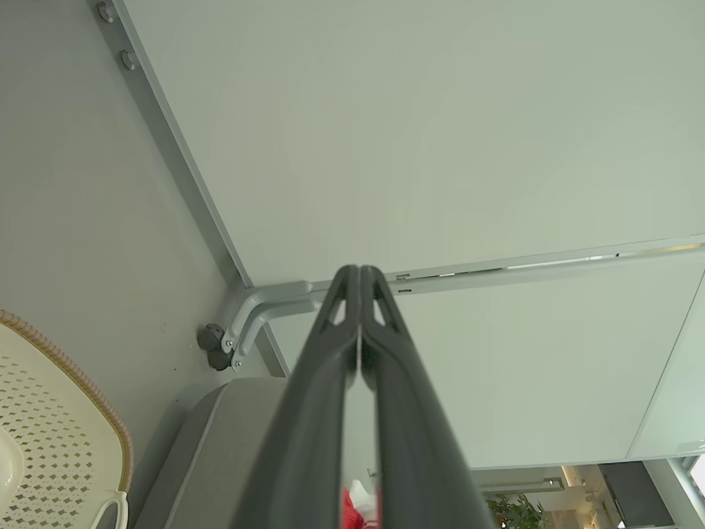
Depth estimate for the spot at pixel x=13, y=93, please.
It's roughly 496 millimetres from the lens.
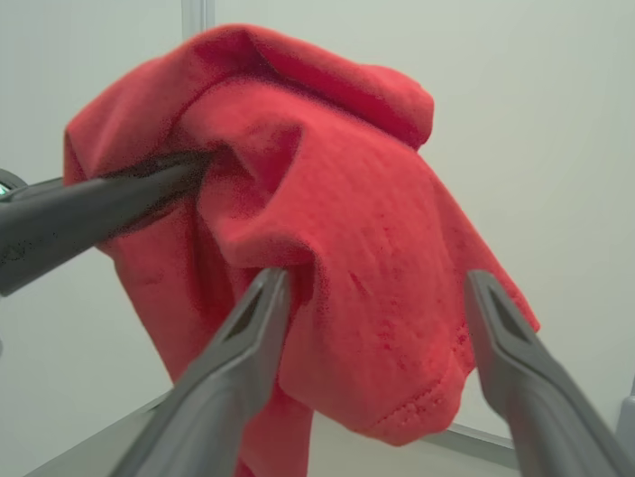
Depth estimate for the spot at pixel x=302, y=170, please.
It's roughly 119 millimetres from the lens.
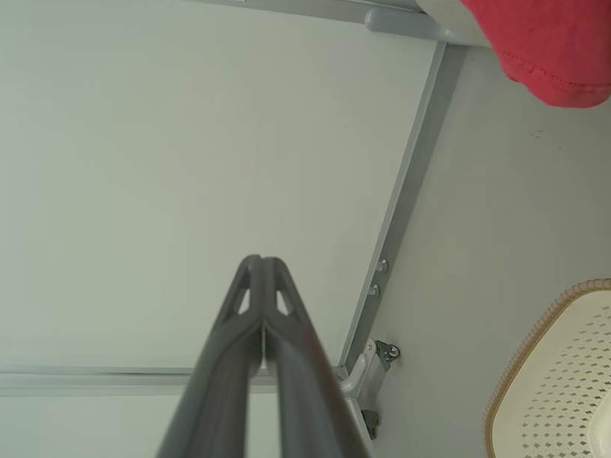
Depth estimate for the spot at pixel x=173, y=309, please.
It's roughly 948 millimetres from the lens.
